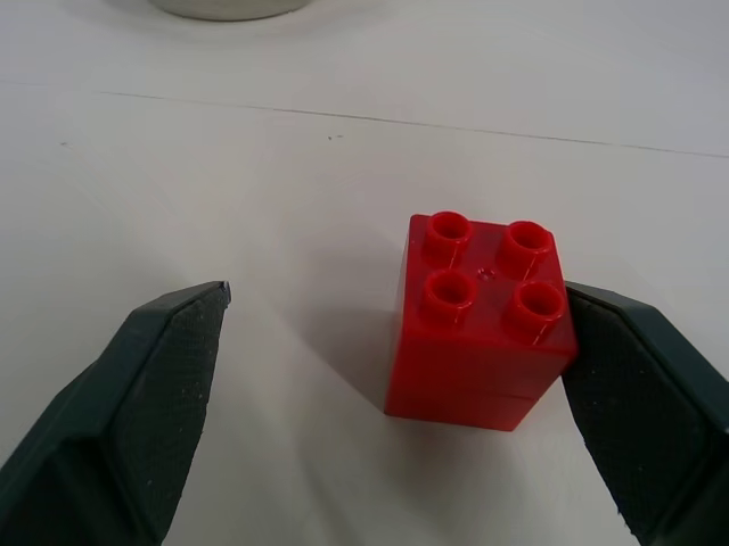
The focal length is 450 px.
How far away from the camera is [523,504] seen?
0.10 meters

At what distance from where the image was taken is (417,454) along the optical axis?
10.4 centimetres

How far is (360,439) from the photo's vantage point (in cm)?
10.7

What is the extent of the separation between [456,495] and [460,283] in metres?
0.05

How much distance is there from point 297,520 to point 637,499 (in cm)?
6.4

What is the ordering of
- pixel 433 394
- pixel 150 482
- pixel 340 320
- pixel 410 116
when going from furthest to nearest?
pixel 410 116 → pixel 340 320 → pixel 433 394 → pixel 150 482

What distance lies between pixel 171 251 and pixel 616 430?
0.405ft

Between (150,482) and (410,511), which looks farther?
(410,511)

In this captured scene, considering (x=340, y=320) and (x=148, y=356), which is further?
(x=340, y=320)

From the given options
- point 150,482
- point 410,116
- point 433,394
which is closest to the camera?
point 150,482

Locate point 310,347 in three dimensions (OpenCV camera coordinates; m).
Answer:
(-0.013, 0.021, 0.120)

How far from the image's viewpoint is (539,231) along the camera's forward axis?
9.0 centimetres

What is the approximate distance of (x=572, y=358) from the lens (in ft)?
0.26

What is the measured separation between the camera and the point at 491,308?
82mm

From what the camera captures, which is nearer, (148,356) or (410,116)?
(148,356)

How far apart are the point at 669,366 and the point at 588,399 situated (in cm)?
2.0

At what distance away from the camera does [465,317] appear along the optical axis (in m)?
0.08

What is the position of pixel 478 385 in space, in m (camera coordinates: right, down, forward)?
(0.024, 0.023, 0.089)

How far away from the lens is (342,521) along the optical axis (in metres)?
0.10

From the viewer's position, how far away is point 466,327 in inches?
3.11

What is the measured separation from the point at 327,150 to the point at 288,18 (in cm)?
11.6

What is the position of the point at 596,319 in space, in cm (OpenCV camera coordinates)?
(4.2, 0.9, 7.8)

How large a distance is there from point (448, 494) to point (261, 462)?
43 millimetres
